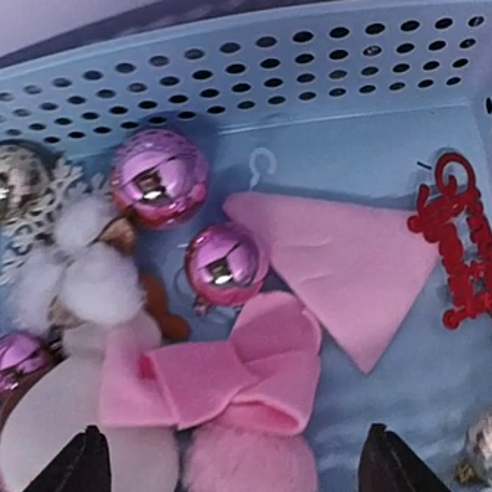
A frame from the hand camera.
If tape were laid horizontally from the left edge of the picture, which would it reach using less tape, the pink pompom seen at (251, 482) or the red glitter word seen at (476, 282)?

the pink pompom

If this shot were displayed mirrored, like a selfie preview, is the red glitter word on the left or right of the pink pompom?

left

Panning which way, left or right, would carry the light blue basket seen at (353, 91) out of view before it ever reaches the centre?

left

